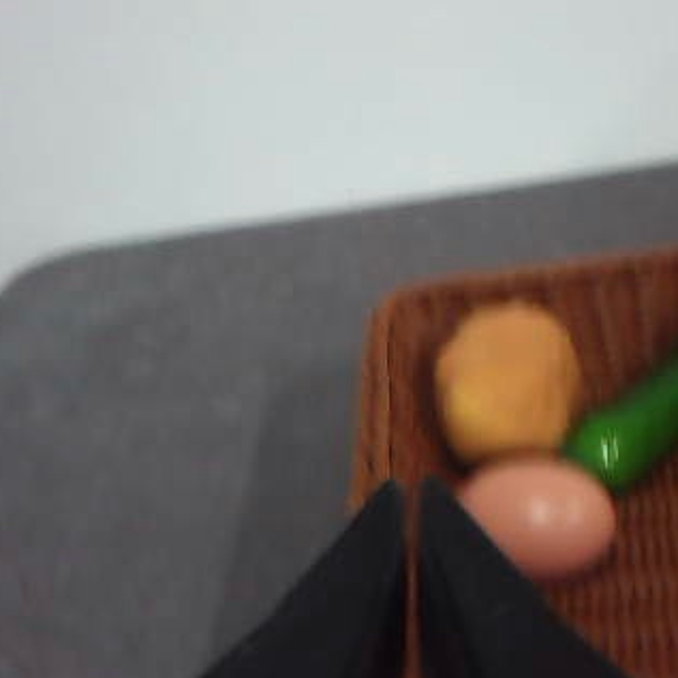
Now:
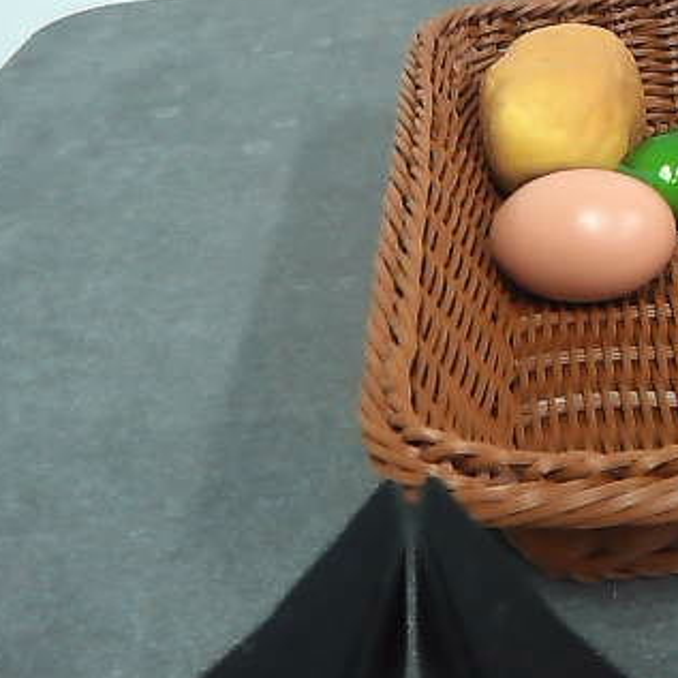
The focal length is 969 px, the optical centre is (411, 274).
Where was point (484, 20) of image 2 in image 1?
[434, 296]
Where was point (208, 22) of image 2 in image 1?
[176, 268]
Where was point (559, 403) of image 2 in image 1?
out of view
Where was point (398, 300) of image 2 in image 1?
hidden
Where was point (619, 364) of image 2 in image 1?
hidden
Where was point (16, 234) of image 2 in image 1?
out of view
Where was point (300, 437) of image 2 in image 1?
out of view
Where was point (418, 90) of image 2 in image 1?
[376, 376]
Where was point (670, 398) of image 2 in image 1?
out of view
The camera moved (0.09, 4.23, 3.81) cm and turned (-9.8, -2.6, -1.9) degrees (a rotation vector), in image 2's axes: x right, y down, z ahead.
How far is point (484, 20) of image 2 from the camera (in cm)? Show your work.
Same point in image 1: (434, 296)
Lens distortion: small
Without the rotation = (434, 296) rotated by (9.8, 2.6, 1.9) degrees = (481, 131)
Shift in y = 131 - 20 = 111 px
Pixels from centre = 131 - 274 = -143 px
Depth = (focal length × move down - pixels from centre × move ahead) / shift = (969 × 4.23 - (-143) × 3.81) / 111 = (4098.87 - (-544.83)) / 111 = 4643.7 / 111 = 41.8 cm
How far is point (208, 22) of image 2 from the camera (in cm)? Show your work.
Same point in image 1: (176, 268)
Lens distortion: small
Without the rotation = (176, 268) rotated by (9.8, 2.6, 1.9) degrees = (222, 94)
Shift in y = 94 - 22 = 72 px
Pixels from centre = 94 - 274 = -180 px
Depth = (focal length × move down - pixels from centre × move ahead) / shift = (969 × 4.23 - (-180) × 3.81) / 72 = (4098.87 - (-685.8)) / 72 = 4784.67 / 72 = 66.5 cm
